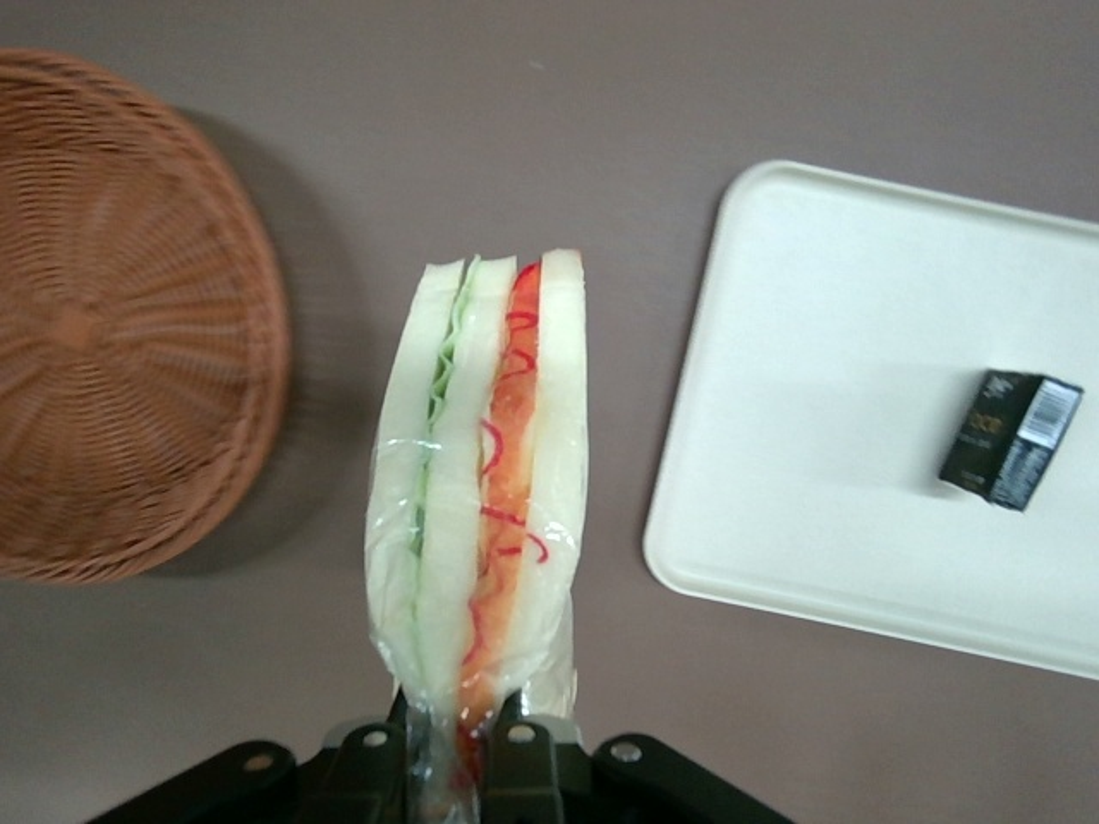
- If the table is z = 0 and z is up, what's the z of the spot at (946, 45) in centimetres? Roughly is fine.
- about 0 cm
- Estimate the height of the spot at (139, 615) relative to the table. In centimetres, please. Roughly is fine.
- about 0 cm
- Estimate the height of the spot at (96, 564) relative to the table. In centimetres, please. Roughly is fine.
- about 6 cm
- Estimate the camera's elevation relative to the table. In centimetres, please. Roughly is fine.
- about 41 cm
